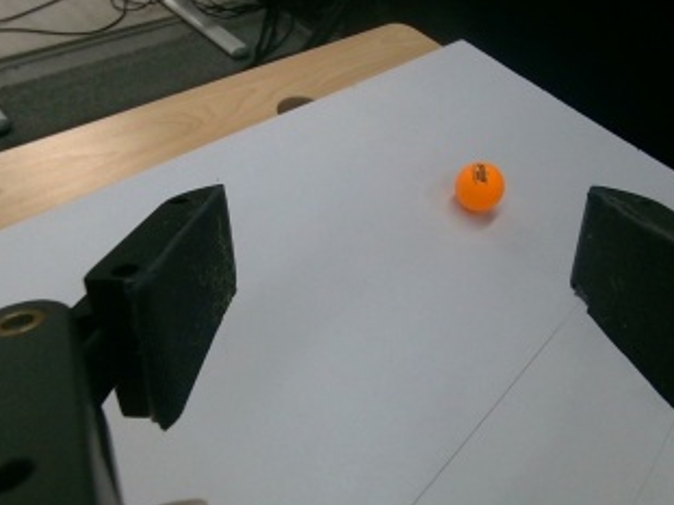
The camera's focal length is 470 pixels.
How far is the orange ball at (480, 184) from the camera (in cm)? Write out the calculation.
True span: about 3.8 cm
Opposite edges: (480, 163), (480, 211)
Span in the image = 211 - 163 = 48 px
Depth = focal length * true span / span in the image = 470 * 3.8 / 48 = 37.2 cm
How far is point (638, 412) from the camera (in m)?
0.310
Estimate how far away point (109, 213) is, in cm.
33.2
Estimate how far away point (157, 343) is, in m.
0.073
